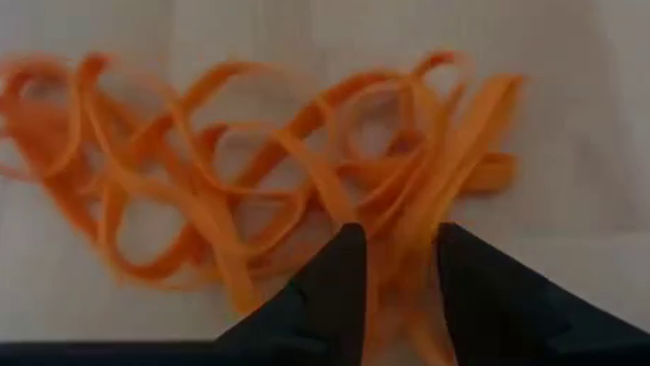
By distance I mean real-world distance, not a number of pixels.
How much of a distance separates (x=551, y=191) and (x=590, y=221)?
0.49 inches

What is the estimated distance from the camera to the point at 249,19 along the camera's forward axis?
0.143 m

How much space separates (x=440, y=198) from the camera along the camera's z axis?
114 mm

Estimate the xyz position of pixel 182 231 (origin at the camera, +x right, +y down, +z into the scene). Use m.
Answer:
(-0.037, 0.012, 0.124)

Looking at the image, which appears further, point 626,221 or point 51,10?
point 51,10

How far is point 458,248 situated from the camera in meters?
0.090

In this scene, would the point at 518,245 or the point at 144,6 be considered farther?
the point at 144,6

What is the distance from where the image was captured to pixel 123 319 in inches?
4.79

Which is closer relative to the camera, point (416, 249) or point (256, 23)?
point (416, 249)

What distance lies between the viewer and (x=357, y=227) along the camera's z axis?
103mm

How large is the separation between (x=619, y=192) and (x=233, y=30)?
12.1cm

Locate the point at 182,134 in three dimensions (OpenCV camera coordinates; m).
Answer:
(-0.038, -0.013, 0.129)

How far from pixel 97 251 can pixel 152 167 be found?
2.6cm

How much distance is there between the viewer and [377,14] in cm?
13.9

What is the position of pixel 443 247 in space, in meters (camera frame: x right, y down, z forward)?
(0.026, 0.014, 0.099)

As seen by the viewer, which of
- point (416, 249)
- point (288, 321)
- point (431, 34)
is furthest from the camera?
point (431, 34)

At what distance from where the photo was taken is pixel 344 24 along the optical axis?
139mm

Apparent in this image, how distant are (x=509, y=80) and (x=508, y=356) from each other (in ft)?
0.275

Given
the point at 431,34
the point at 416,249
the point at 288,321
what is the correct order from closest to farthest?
the point at 288,321, the point at 416,249, the point at 431,34

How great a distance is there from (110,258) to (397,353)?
0.076 meters

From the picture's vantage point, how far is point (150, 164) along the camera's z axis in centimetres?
13.0

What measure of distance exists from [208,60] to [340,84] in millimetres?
42

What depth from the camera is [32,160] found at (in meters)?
0.133
